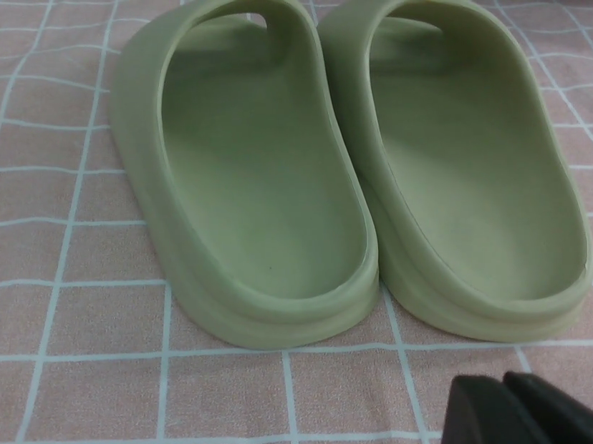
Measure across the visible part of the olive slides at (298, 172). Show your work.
True size ≈ 20.9 cm
Opposite edges: (129, 178), (563, 163)
Apparent size = √((563 − 129)² + (178 − 163)²) = 434 px
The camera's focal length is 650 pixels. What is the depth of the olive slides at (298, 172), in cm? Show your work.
Depth = focal length × true size / apparent size = 650 × 20.9 / 434 = 31.3 cm
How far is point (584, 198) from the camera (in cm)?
34.2
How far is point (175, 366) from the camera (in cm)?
25.6
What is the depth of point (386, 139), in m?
0.349
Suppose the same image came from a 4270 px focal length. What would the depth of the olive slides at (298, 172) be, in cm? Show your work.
Depth = focal length × true size / apparent size = 4270 × 20.9 / 434 = 205.6 cm
